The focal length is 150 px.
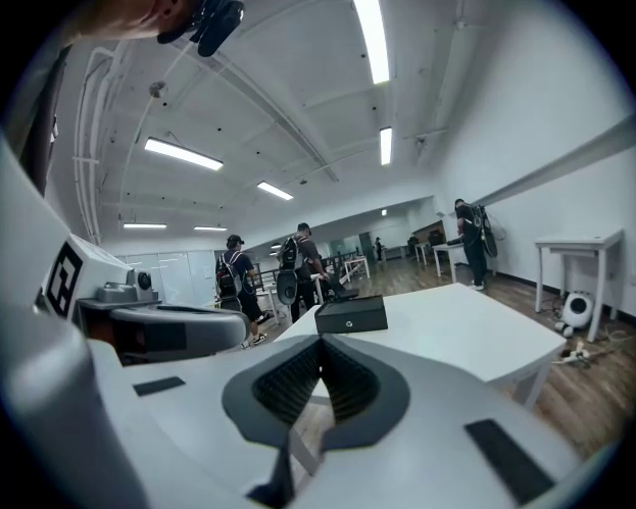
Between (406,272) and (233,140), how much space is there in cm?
543.9

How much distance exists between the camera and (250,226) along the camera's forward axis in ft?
19.399

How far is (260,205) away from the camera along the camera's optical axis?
563.9cm

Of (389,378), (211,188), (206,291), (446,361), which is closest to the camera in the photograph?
(389,378)

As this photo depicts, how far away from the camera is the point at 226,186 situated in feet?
12.711

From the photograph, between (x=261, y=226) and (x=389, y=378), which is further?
(x=261, y=226)

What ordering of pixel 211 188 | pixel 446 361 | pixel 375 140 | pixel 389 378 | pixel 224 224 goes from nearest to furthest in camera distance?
pixel 389 378 → pixel 446 361 → pixel 375 140 → pixel 211 188 → pixel 224 224

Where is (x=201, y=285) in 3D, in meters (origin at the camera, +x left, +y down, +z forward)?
(4.109, 1.056, 4.672)

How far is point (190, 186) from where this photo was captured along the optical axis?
328.9 centimetres

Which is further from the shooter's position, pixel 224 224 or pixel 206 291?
pixel 224 224

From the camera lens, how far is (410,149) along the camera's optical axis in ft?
10.011

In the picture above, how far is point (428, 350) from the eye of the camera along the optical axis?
0.276m

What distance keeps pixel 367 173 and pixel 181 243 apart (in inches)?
255.14

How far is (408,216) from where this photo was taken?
5135 mm

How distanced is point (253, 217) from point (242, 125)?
3961 millimetres

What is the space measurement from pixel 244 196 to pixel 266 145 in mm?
2328

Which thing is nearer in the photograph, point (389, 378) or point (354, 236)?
point (389, 378)

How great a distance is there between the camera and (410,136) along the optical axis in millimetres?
2466

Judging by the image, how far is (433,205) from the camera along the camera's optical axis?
3.750 meters

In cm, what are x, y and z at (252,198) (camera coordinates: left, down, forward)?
(224.9, -193.2, 494.1)

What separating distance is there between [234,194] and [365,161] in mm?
4050

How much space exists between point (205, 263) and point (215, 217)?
1837mm

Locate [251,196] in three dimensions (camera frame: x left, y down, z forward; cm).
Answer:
(223.9, -196.3, 482.4)
